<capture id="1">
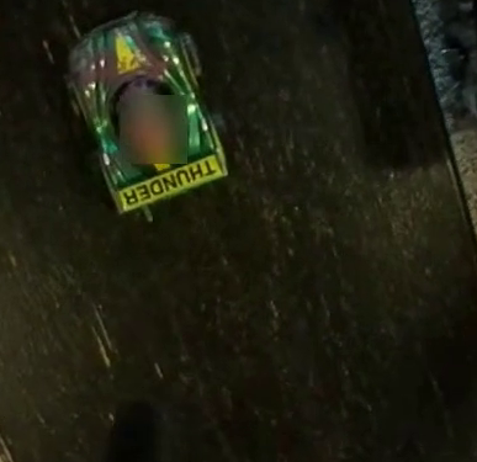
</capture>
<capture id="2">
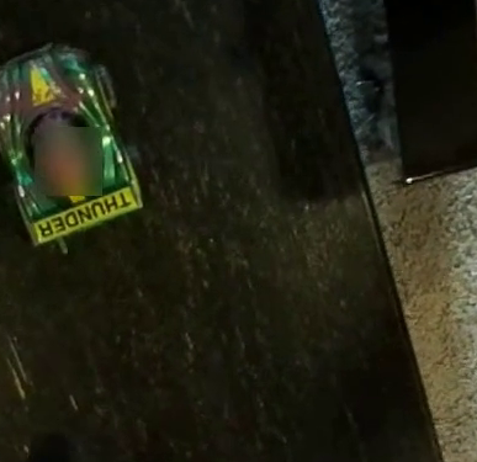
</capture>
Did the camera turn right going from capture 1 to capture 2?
yes
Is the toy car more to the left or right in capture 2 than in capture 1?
left
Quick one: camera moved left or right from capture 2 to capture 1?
left
